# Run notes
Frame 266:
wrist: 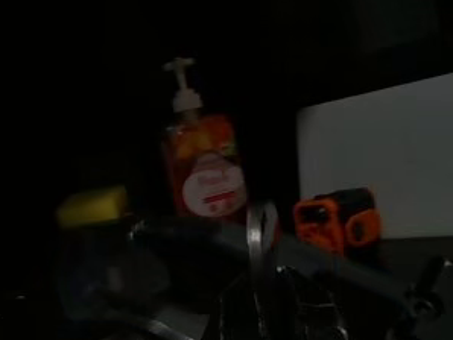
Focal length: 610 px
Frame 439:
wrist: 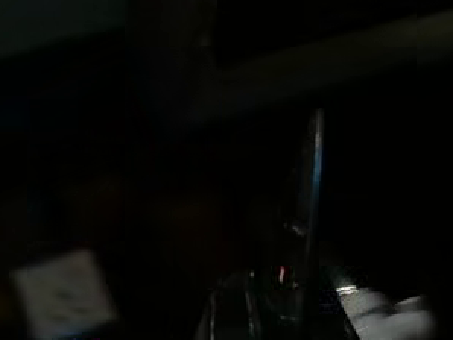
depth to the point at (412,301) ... 19 inches
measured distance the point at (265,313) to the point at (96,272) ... 24 inches
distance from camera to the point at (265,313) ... 3 inches
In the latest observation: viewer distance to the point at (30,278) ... 25 inches
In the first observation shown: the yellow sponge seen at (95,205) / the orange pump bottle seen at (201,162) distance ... 5 inches
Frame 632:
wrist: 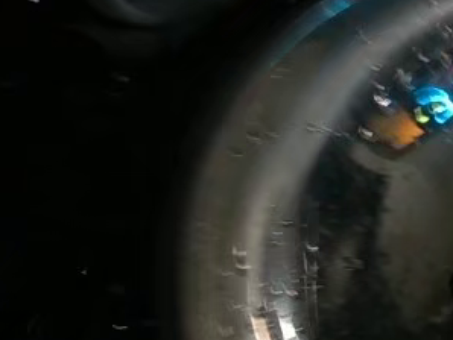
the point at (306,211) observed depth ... 6 inches
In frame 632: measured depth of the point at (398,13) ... 6 inches
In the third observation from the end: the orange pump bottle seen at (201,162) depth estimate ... 28 inches
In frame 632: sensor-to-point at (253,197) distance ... 6 inches
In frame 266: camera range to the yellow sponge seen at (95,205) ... 28 inches
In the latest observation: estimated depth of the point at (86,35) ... 12 inches
